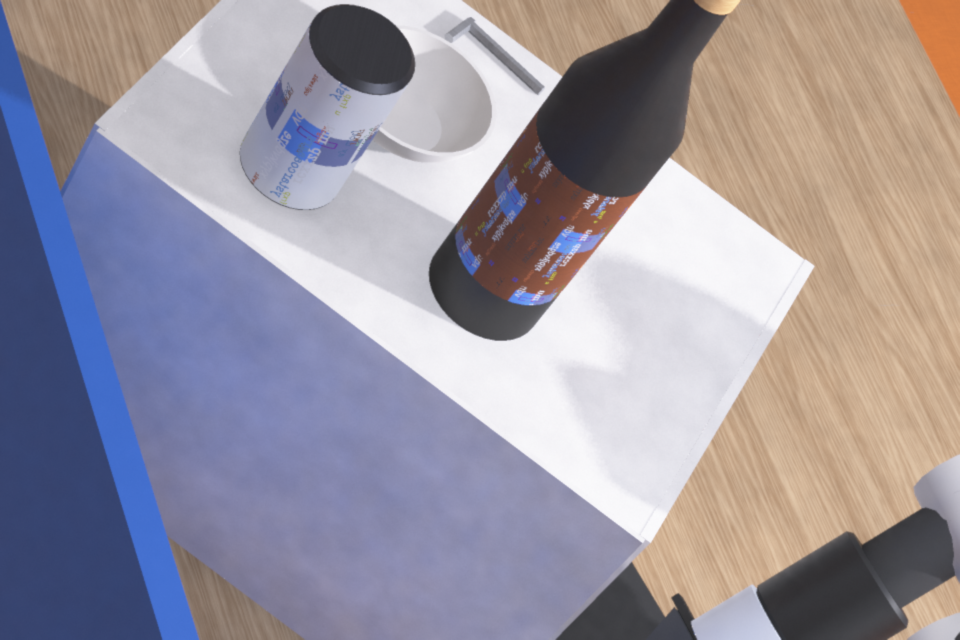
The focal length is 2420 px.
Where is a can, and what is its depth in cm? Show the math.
Pixel: (326, 106)
Endpoints: (267, 196), (383, 16)
Size in the image = √((383 - 267)² + (196 - 16)²) = 214 px
True size ≈ 13.2 cm
Distance from the camera = focal length × true size / size in the image = 2420 × 13.2 / 214 = 149.3 cm
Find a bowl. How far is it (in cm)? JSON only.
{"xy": [439, 104], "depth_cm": 155.5}
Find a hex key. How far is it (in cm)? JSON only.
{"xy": [496, 51], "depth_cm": 160.9}
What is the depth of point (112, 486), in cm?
129.0
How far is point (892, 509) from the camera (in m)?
1.949
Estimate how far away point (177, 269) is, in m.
1.470
